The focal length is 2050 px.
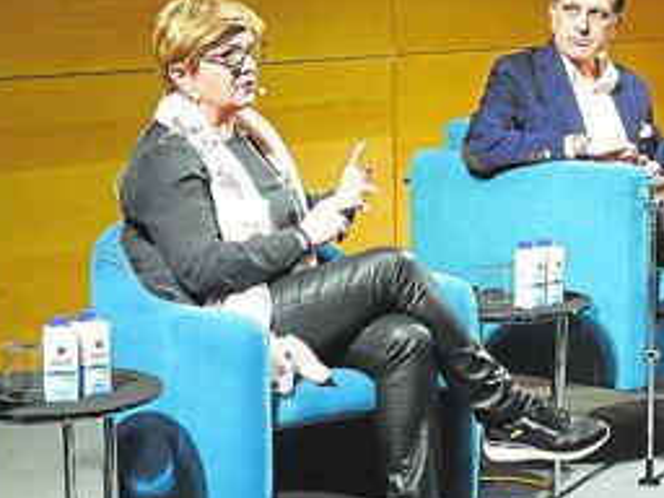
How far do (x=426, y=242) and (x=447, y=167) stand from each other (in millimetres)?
209

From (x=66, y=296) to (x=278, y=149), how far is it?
1597mm

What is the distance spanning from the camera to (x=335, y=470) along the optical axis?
4295 millimetres

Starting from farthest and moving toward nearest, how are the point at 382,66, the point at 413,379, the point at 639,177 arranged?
1. the point at 382,66
2. the point at 639,177
3. the point at 413,379

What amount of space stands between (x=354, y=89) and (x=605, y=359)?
1.84 m

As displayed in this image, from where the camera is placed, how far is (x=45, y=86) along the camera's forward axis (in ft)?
18.4

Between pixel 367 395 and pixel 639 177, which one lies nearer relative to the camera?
pixel 367 395

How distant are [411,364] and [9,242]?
1.92 m

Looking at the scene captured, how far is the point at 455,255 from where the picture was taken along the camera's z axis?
5280 millimetres

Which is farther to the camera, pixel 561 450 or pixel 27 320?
pixel 27 320

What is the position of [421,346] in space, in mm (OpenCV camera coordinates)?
(174, 190, 3993)

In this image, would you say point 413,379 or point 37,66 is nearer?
point 413,379

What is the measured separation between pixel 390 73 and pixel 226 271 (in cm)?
279

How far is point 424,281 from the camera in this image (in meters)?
4.06

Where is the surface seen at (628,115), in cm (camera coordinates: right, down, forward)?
(78, -35, 539)

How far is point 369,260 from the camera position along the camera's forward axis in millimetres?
4024

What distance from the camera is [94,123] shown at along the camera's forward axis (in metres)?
5.74

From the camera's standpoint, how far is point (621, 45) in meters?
7.50

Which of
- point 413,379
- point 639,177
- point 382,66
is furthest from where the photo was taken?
point 382,66

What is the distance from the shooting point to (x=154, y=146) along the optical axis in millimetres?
4044

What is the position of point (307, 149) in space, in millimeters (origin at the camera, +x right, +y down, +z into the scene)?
(-76, -310, 6389)

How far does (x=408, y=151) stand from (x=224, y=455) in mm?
3025

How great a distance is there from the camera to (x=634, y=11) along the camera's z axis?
7.54 m
